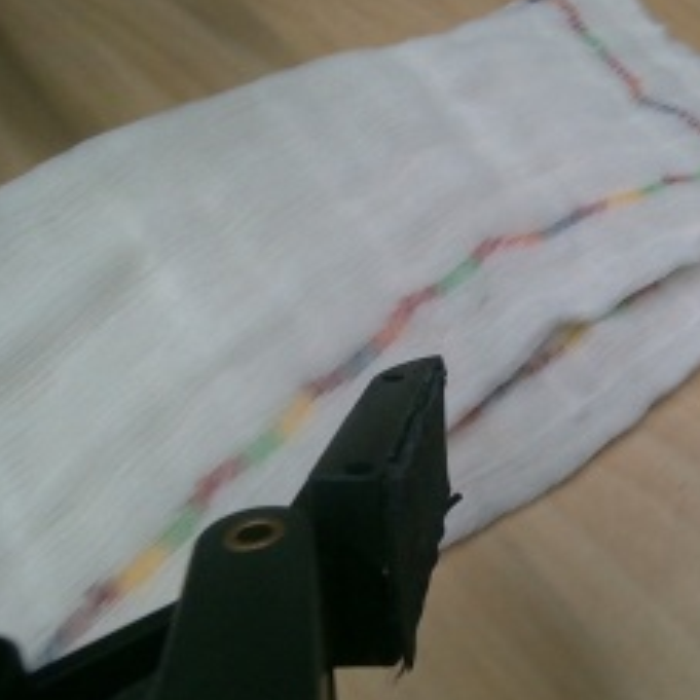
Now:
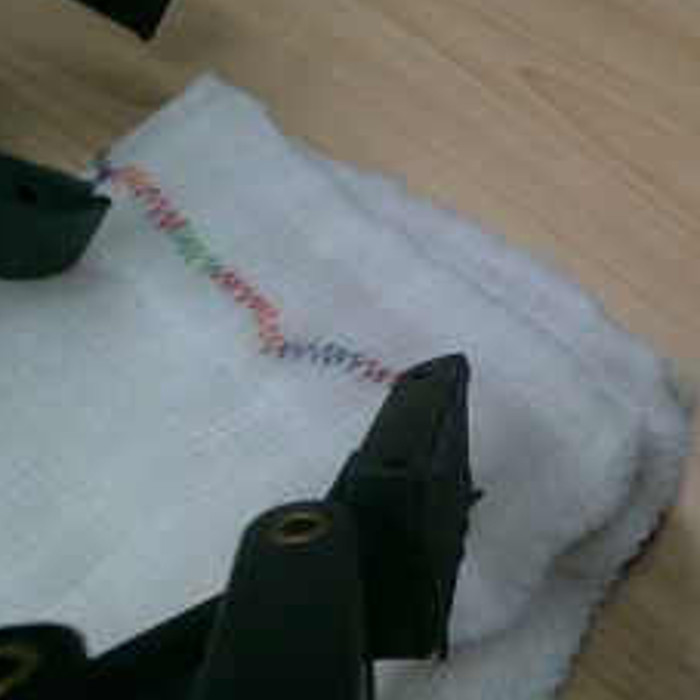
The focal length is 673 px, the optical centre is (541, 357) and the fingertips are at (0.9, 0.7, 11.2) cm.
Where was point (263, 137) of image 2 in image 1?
out of view
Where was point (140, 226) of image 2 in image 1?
[560, 23]
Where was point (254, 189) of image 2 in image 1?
[621, 23]
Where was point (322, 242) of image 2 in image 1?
[657, 58]
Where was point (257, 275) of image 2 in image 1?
[626, 63]
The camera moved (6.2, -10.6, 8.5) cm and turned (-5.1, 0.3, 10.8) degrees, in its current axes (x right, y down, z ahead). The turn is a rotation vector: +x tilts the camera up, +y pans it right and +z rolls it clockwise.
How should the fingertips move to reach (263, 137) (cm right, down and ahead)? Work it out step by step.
Match in image 1: out of view, so can't triangulate
Estimated depth ~ 14.1 cm
Right of the camera = (x - centre x) * depth / focal length = (263 - 541) * 14.1 / 673 = -5.8 cm
Down from the camera = (y - centre y) * depth / focal length = (137 - 357) * 14.1 / 673 = -4.6 cm
Offset = (right, down, depth) - fingertips = (-5.8, -4.6, 14.1) - (0.9, 0.7, 11.2) = (-6.7, -5.3, 2.9) cm
Would the fingertips close on that exact spot? no
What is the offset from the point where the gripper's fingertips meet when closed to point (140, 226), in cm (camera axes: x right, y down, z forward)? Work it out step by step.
Match in image 1: (560, 23)
Lens distortion: small
With the camera's turn undone = (560, 23) rotated by (5.1, -0.3, -10.8) degrees = (485, -52)
Parallax in x = 485 - 140 = 345 px
Pixels from centre = 485 - 541 = -56 px
Depth = (focal length * move right - pixels from centre * move ahead) / parallax = (673 * 6.2 - (-56) * 8.5) / 345 = (4172.6 - (-476)) / 345 = 4648.6 / 345 = 13.5 cm
Right of the camera = (x - centre x) * depth / focal length = (140 - 541) * 13.5 / 673 = -8.0 cm
Down from the camera = (y - centre y) * depth / focal length = (226 - 357) * 13.5 / 673 = -2.6 cm
Offset = (right, down, depth) - fingertips = (-8.0, -2.6, 13.5) - (0.9, 0.7, 11.2) = (-8.9, -3.3, 2.3) cm
Would the fingertips close on that exact spot? no
